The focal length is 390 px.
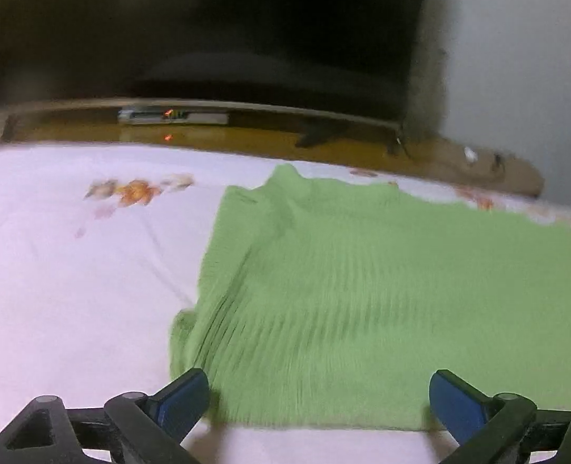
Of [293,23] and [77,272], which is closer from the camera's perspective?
[77,272]

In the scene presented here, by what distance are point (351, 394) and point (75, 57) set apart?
97.2 cm

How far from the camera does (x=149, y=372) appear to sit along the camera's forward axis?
0.514 ft

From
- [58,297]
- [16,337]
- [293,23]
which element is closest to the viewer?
[16,337]

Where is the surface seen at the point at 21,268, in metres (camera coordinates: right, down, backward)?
(-0.167, 0.017, -0.209)

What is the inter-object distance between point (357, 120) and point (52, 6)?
31.75 inches

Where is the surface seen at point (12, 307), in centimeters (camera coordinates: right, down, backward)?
(-15.1, 3.6, -17.8)

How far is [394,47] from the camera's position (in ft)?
2.545

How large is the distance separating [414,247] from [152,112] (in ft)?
2.527

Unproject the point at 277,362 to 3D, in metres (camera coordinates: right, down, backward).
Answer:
(-0.004, 0.056, -0.166)

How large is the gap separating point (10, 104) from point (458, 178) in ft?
3.710

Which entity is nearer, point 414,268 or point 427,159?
point 414,268

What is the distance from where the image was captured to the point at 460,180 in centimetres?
77.0

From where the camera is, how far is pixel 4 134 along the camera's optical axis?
0.796m

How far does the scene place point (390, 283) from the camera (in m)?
0.234

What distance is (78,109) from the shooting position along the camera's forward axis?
86.7cm

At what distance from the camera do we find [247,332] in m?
0.180

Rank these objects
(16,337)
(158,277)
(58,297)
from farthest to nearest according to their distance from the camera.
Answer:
(158,277), (58,297), (16,337)

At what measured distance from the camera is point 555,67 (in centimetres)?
97.6

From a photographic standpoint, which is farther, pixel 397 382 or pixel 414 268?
pixel 414 268

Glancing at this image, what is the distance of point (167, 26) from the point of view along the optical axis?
76.9 cm

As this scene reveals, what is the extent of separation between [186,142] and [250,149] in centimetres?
13.6

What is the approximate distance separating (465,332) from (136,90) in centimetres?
87.2
